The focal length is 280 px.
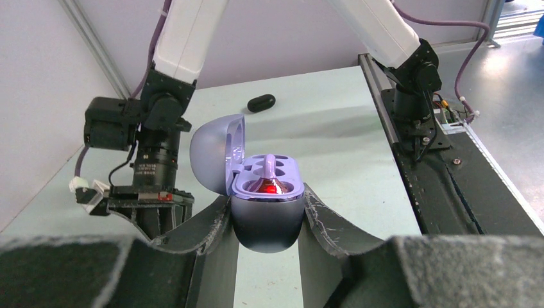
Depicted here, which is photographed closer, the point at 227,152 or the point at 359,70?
the point at 227,152

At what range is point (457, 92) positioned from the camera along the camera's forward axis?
0.52 metres

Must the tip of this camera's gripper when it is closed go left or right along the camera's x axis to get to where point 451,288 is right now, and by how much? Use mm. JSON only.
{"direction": "right", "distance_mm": 21}

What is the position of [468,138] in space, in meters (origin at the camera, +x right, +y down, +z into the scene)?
(0.314, -0.025, 0.442)

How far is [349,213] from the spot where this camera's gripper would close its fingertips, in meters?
0.27

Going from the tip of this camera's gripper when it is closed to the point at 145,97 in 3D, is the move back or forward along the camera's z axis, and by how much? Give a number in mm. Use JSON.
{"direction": "forward", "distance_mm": 195}

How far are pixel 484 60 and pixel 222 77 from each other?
0.66 metres

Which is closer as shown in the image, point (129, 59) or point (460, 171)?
point (460, 171)

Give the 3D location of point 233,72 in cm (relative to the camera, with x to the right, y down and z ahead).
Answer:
(-12.0, -24.1, 81.0)

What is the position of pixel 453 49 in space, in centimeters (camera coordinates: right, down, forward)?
(45.0, -26.2, 68.4)

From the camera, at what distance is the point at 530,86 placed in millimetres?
513

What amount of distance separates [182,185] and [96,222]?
156 millimetres

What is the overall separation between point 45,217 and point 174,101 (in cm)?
39.4

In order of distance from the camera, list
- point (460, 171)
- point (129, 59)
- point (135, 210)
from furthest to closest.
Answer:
1. point (129, 59)
2. point (460, 171)
3. point (135, 210)

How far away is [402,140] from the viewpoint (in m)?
0.47

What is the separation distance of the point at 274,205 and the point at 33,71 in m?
0.78

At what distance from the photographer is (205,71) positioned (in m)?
0.81

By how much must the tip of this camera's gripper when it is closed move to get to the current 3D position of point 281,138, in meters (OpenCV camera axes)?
(0.016, -0.049, 0.398)

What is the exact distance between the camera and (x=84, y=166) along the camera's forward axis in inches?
24.17

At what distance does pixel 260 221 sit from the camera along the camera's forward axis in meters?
0.09

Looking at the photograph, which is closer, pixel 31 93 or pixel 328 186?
pixel 328 186

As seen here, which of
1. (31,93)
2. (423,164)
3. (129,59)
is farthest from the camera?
(129,59)

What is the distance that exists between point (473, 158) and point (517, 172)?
0.173 ft

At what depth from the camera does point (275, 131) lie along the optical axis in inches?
22.37

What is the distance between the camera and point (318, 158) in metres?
0.49

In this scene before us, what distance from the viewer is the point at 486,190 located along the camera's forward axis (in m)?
0.37

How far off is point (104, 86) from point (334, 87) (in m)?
0.67
